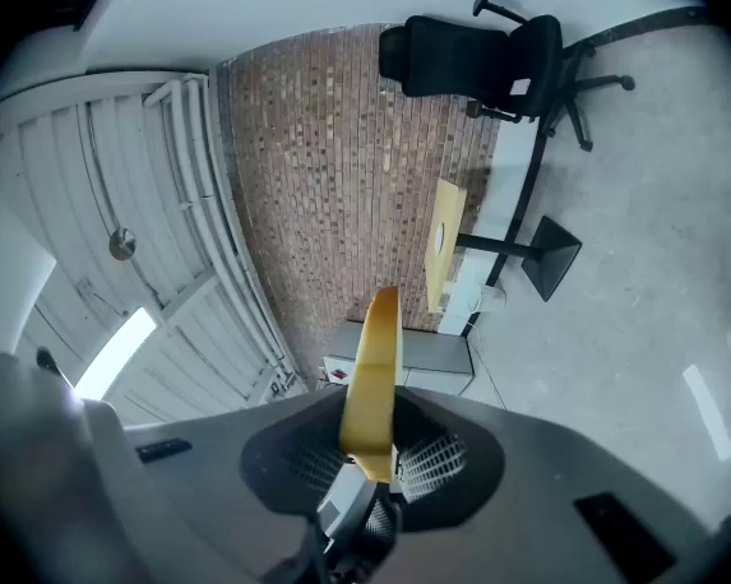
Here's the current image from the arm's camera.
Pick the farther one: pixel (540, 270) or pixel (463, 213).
Pixel (463, 213)

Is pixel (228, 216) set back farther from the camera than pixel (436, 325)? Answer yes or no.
No

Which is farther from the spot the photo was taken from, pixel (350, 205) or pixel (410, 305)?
Pixel (410, 305)

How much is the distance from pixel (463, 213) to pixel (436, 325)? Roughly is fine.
1.3 m

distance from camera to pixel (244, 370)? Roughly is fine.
2.7 m

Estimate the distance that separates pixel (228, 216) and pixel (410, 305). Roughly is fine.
2.1 m

